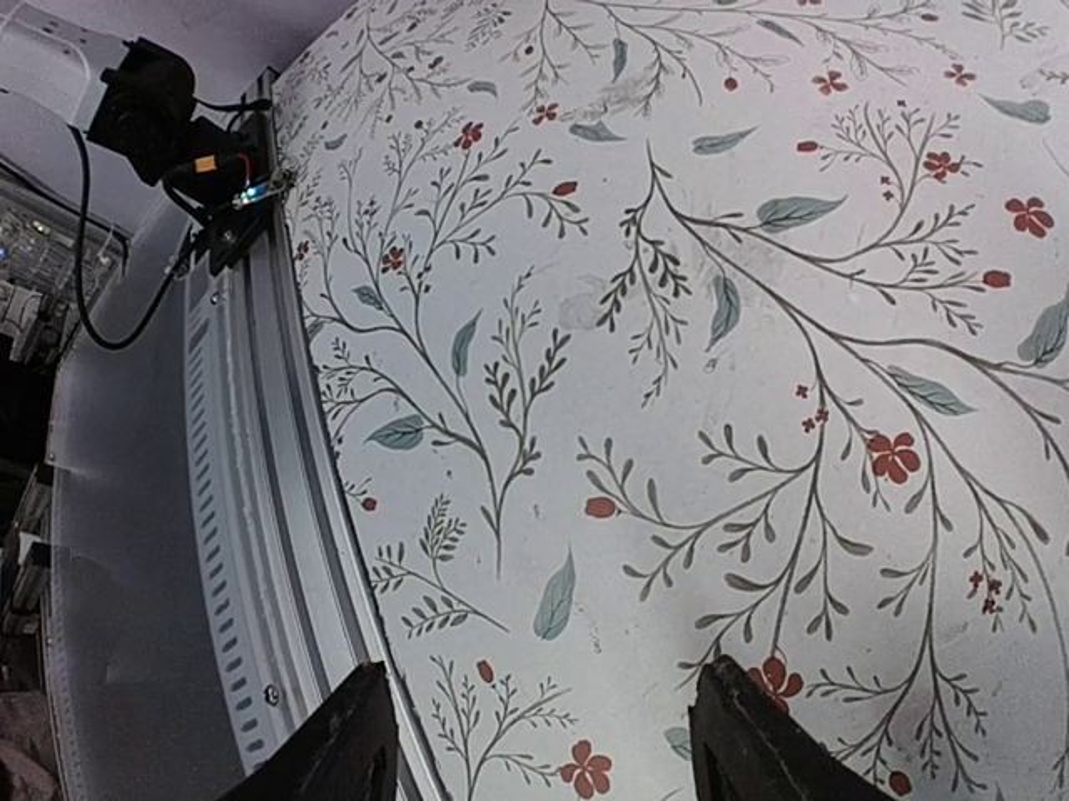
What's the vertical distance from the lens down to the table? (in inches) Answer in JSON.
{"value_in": 6.6}
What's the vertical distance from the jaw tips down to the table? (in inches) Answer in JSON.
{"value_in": 2.9}
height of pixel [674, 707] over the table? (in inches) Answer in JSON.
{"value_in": 0.0}
